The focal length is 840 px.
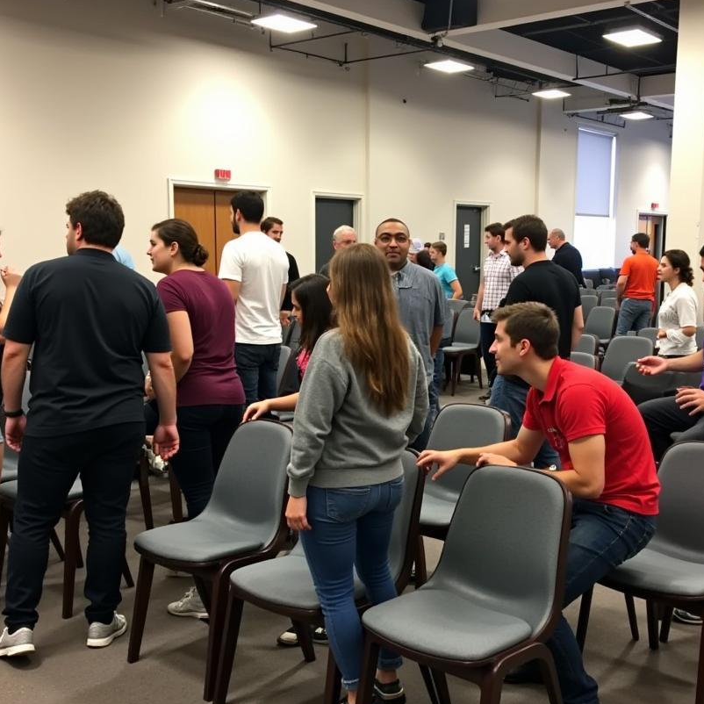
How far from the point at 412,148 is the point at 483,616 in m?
9.85

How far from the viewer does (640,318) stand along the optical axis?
7.97 meters

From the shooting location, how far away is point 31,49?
24.5ft

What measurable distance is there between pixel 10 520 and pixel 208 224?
605 centimetres

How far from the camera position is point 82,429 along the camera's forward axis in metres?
2.71

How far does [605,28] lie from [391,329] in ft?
32.4

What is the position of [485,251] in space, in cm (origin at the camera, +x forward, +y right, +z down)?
(1323, 210, -157)

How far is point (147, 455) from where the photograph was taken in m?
4.87

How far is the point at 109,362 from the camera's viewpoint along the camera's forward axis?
2.74 metres

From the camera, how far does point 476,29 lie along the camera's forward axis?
9179mm

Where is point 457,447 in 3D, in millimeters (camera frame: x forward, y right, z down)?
(3264, 414, 373)

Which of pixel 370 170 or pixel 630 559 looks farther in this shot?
pixel 370 170

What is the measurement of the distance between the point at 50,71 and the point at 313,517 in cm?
670

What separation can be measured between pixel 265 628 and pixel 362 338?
1.48m

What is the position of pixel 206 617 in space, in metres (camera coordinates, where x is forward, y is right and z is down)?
(3.14, -0.55, 1.00)

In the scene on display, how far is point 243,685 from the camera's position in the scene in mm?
2663

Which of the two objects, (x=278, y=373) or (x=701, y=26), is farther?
(x=701, y=26)

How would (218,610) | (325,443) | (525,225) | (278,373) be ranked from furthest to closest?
(278,373) → (525,225) → (218,610) → (325,443)

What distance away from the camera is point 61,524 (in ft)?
14.4

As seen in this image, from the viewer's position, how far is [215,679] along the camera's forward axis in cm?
259

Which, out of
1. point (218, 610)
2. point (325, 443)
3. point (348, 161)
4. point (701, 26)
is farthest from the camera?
point (348, 161)

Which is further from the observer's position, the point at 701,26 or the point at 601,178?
the point at 601,178

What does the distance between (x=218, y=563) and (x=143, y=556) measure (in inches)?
11.7
